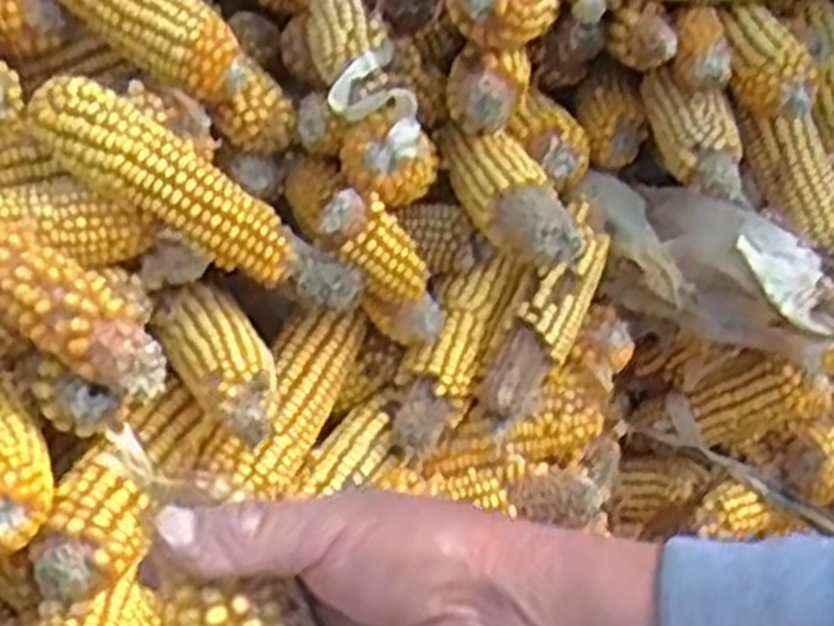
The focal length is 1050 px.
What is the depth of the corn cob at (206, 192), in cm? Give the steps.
Opposite edges: (34, 93), (348, 309)
Real size ≈ 20.1 cm
Size in pixels = √((348 - 34)² + (309 - 93)²) = 381 px
Distance from the camera = focal length · real size / size in pixels = 1050 · 20.1 / 381 = 55.4 cm
